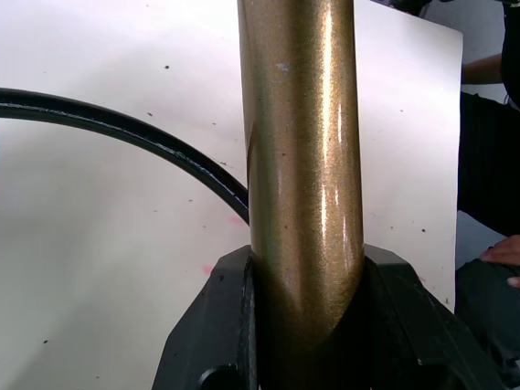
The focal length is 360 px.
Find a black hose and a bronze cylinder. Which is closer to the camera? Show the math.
Black hose: at (55, 111), depth ≈ 9.9 cm
Bronze cylinder: at (297, 43), depth ≈ 7.3 cm
Depths: 7.3 < 9.9
Answer: bronze cylinder
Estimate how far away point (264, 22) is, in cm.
7.6
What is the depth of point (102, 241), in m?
0.169
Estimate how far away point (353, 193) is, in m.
0.077
